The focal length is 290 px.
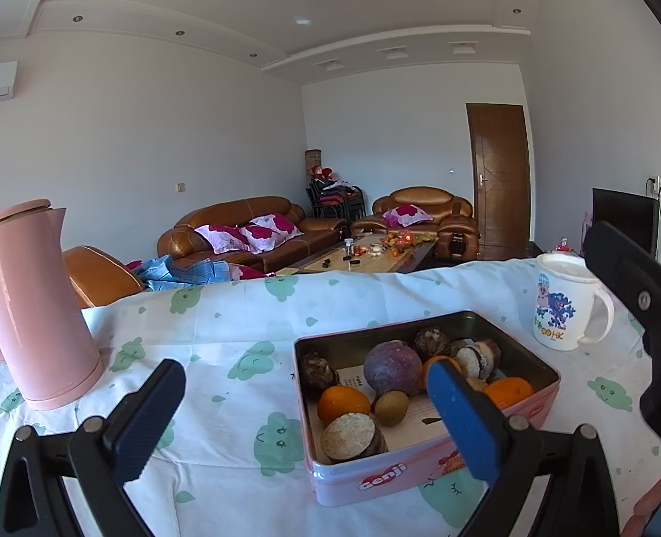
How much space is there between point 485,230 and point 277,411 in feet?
14.45

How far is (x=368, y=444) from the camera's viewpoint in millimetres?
147

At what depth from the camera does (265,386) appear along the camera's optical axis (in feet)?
0.88

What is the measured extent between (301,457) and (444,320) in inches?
7.88

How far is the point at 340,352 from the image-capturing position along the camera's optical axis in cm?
28.1

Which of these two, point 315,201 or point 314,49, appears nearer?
point 314,49

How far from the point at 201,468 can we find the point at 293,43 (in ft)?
13.51

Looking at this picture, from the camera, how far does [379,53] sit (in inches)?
126.32

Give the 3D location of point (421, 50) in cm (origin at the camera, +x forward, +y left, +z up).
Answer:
(302.7, -131.6, 297.4)

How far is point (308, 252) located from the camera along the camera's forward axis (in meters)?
2.89

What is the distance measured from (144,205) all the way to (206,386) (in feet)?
8.60

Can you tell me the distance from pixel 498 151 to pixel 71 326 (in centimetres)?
463.7

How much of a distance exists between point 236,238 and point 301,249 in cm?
64.5

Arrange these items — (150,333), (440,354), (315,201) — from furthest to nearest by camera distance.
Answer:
(315,201) → (150,333) → (440,354)

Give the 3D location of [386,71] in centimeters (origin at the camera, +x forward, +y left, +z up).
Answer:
(374.4, -94.4, 307.9)

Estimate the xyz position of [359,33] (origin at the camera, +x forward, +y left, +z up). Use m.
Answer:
(2.741, -0.431, 2.918)

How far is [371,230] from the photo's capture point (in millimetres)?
3501

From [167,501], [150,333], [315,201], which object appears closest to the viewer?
[167,501]

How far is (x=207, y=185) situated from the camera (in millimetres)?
2906

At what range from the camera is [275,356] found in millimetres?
313

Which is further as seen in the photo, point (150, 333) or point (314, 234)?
point (314, 234)

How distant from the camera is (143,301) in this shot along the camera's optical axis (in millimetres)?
357

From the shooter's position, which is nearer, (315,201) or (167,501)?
(167,501)
